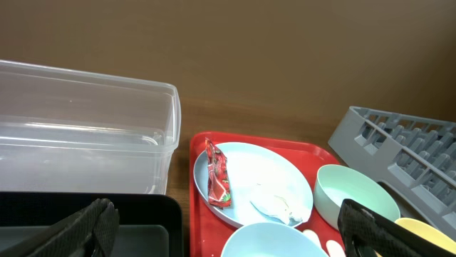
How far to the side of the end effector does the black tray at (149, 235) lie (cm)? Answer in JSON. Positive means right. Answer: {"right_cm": -8.8}
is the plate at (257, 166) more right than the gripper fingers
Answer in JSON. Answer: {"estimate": true}
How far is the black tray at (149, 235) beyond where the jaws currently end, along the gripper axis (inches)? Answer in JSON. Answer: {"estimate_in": 4.3}
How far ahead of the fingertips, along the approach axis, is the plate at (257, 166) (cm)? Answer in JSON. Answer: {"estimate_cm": 26.8}
